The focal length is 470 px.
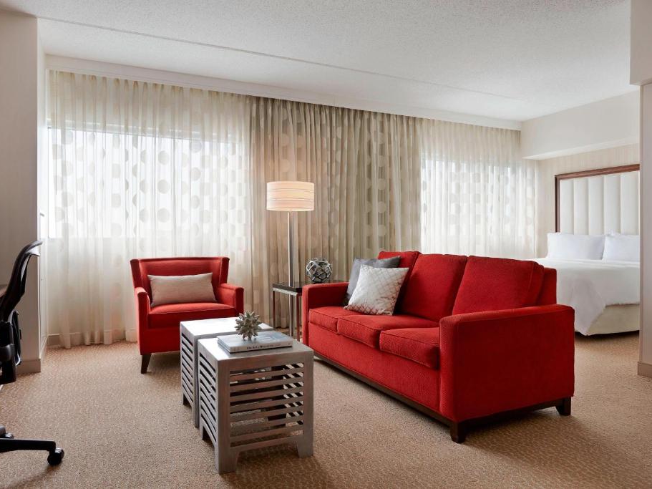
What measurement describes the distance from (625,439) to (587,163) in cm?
502

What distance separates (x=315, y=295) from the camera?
399cm

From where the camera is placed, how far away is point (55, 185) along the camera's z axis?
4.35 metres

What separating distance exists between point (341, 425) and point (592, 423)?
1.39 m

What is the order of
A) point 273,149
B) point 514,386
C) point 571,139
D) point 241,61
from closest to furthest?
point 514,386 < point 241,61 < point 273,149 < point 571,139

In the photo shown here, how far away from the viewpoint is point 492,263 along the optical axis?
311cm

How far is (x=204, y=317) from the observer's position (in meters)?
3.79

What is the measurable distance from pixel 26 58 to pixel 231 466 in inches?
133

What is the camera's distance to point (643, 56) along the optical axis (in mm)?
3443

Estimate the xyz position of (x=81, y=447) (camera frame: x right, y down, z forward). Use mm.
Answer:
(-1225, 1013, 2345)

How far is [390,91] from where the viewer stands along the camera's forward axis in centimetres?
544

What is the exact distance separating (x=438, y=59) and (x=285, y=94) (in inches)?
67.0

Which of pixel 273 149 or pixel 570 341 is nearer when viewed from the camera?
pixel 570 341

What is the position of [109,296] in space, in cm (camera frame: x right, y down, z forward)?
(-210, 51, 454)

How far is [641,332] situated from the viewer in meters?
3.57

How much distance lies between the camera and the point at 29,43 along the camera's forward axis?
355cm

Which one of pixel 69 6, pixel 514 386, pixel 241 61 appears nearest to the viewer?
pixel 514 386

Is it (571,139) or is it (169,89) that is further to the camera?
(571,139)

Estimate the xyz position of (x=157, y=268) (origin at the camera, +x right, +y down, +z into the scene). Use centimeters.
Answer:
(-154, 22, 431)

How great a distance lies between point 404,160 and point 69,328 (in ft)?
14.0

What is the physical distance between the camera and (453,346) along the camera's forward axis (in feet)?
7.85

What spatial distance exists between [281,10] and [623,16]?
8.50 feet

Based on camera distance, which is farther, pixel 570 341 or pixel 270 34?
pixel 270 34
